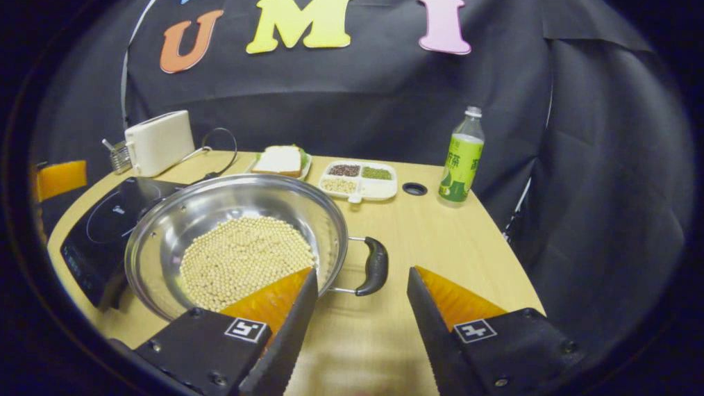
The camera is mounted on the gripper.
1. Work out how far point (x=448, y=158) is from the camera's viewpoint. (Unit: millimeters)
~396 mm
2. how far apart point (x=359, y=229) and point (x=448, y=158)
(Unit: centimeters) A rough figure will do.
~23 cm
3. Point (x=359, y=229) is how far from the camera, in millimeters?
~361 mm
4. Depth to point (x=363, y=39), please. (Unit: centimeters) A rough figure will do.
~54 cm
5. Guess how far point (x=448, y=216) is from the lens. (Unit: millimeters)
~396 mm
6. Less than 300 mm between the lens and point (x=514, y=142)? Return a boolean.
False
